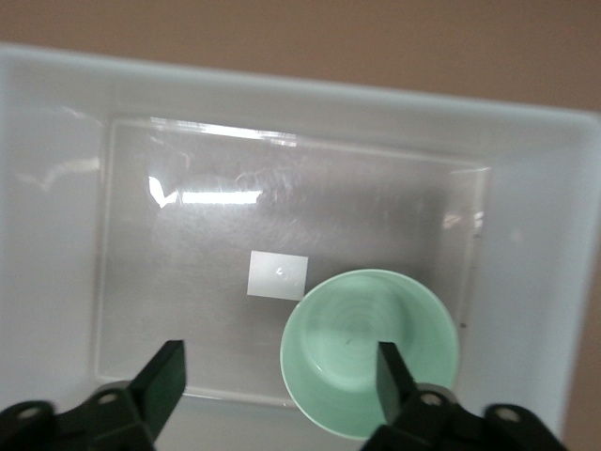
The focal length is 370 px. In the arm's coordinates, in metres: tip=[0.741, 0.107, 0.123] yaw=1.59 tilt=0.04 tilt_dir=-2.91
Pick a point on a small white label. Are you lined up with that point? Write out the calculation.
Small white label: pixel (276, 274)
Spot straight below the gripper: (292, 301)
Offset right in the picture ~ -0.013 m
Offset up in the picture ~ 0.021 m
Picture right, in the arm's axes = (cos(yaw), sin(yaw)) = (cos(1.59), sin(1.59)) = (-0.019, 1.000)
Picture up, in the arm's axes = (-sin(yaw), cos(yaw)) = (-1.000, -0.019)
Move = offset right * picture right + offset up * picture up = -0.013 * (-0.019, 1.000) + 0.021 * (-1.000, -0.019) = (-0.021, -0.013) m
Target = tip + move = (0.741, 0.107) + (-0.021, -0.013) = (0.720, 0.094) m
Distance to move = sqrt((-0.021)**2 + (-0.013)**2) = 0.025 m
Lined up (within 0.02 m)? 0.025 >= 0.02, so no
